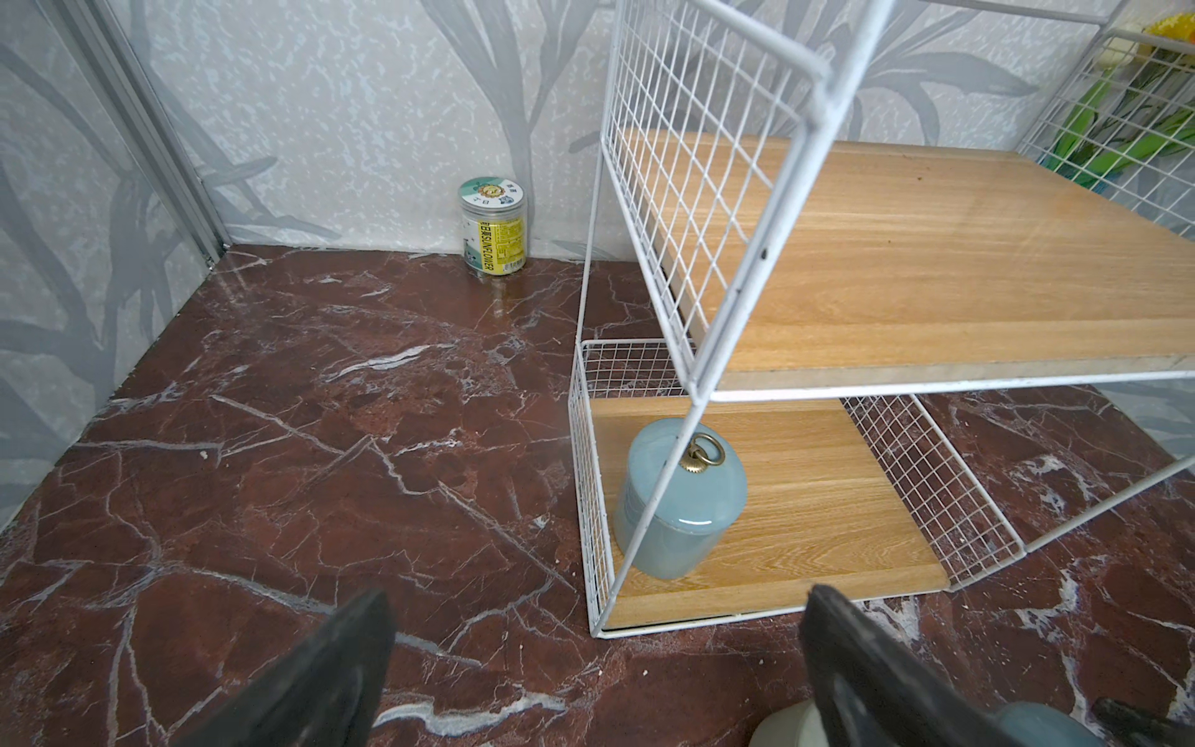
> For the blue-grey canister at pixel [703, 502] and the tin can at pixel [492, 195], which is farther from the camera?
The tin can is farther.
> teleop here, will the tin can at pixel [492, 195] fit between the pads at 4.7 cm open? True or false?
False.
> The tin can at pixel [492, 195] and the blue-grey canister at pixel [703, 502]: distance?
The distance is about 410 mm.
